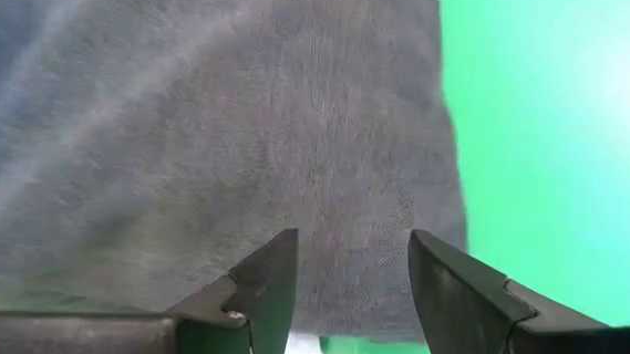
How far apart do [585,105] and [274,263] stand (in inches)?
8.43

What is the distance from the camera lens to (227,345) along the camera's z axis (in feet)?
0.16

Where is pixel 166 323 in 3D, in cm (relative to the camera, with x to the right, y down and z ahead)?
(-1.5, 1.5, 3.5)

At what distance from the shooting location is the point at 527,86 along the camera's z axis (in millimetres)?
211

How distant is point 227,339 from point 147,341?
16 millimetres

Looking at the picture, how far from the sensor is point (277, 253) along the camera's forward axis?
85 mm

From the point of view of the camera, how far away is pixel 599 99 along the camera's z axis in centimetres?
20.4

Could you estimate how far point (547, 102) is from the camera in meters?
0.21

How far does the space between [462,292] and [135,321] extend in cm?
6.1

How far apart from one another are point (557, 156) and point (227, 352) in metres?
0.21

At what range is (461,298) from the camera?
0.07 metres

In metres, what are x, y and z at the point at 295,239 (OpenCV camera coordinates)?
(-0.006, 0.017, 0.100)

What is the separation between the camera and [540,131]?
204 mm

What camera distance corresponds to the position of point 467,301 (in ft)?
0.23

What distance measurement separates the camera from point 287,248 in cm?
9.0

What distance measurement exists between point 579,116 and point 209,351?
0.771 ft

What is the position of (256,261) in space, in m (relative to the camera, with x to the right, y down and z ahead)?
(-0.013, 0.019, 0.081)
